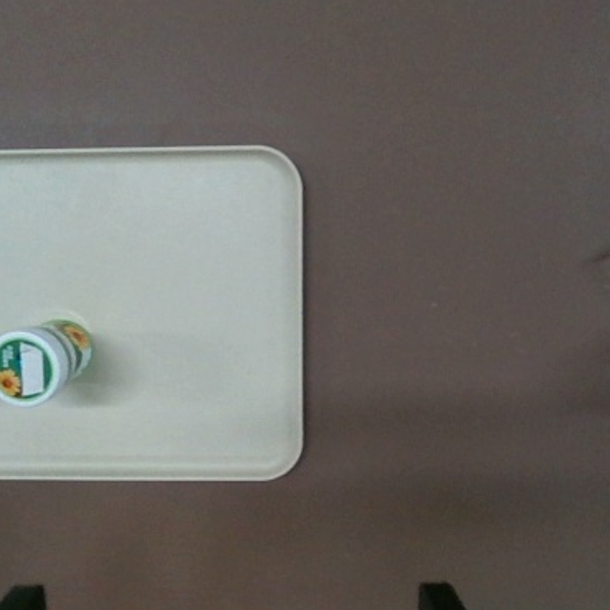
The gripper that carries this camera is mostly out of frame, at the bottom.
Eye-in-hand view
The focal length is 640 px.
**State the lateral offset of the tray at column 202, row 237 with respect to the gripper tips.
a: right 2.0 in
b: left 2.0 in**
b

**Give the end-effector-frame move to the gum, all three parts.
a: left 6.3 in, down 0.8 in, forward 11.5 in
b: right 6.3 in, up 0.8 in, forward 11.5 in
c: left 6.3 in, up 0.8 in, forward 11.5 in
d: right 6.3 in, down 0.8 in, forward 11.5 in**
c

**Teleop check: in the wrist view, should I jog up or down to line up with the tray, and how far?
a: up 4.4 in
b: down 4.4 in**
a

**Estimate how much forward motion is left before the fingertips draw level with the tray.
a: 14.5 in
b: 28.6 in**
a

